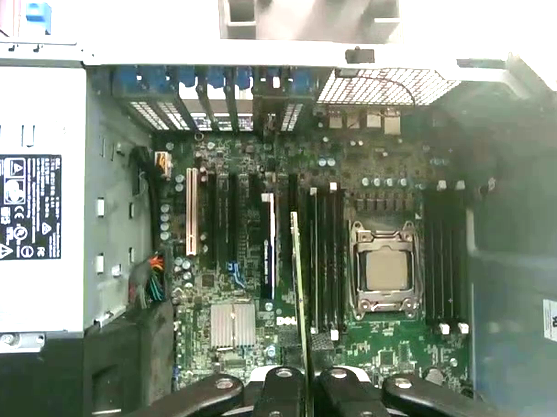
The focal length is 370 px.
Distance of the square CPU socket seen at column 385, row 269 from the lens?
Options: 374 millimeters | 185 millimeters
374 millimeters
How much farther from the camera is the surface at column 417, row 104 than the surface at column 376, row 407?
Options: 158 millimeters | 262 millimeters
262 millimeters
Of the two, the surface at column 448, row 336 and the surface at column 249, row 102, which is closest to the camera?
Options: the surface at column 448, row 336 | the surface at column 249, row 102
the surface at column 249, row 102
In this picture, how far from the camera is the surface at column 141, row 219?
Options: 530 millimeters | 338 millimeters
338 millimeters
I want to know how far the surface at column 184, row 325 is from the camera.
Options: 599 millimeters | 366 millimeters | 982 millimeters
366 millimeters
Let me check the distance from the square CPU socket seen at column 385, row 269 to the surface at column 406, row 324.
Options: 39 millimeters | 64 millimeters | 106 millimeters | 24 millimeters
64 millimeters
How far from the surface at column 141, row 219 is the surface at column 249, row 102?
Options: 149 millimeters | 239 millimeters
149 millimeters
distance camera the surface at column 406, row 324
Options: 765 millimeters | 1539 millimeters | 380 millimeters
380 millimeters
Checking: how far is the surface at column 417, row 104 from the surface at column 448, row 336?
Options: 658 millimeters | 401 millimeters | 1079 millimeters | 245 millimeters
245 millimeters
